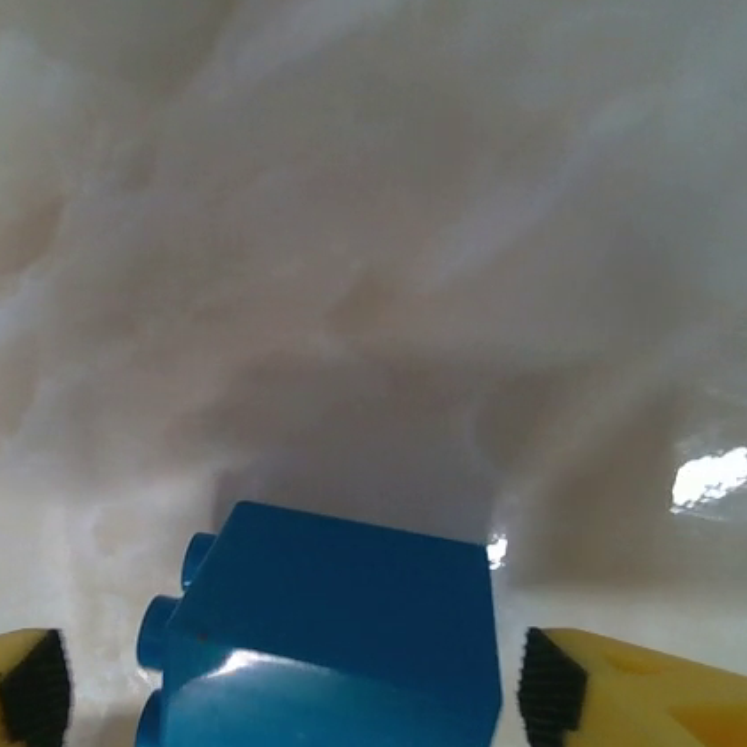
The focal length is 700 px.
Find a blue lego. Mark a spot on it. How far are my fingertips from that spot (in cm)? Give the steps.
Where the fingertips would meet: at (297, 663), depth ≈ 9.3 cm
Blue lego: at (325, 650), depth ≈ 7.9 cm
Ahead = object depth - fingertip depth = 7.9 - 9.3 = -1.4 cm
Right of the fingertips ≈ 0.3 cm
Down from the fingertips ≈ -0.7 cm
Straight-line distance = sqrt(ahead^2 + right^2 + down^2) = sqrt((-1.4)^2 + 0.3^2 + (-0.7)^2) = 1.6 cm
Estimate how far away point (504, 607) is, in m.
0.106
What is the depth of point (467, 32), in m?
0.081
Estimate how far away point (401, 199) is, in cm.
8.9
